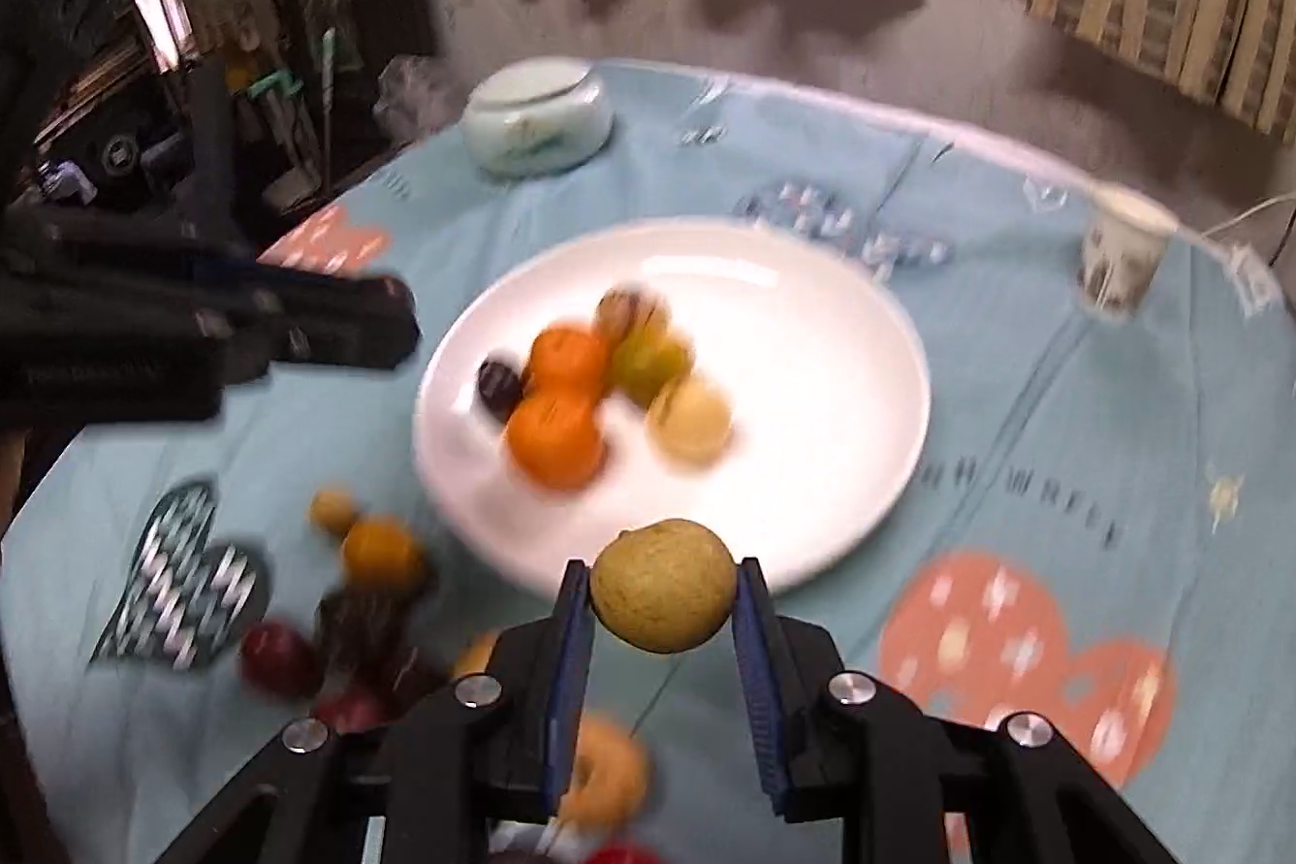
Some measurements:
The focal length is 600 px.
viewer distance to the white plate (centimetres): 32.0
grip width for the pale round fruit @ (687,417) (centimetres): 3.8
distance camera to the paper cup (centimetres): 28.6
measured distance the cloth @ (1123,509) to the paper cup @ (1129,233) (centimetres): 18.5
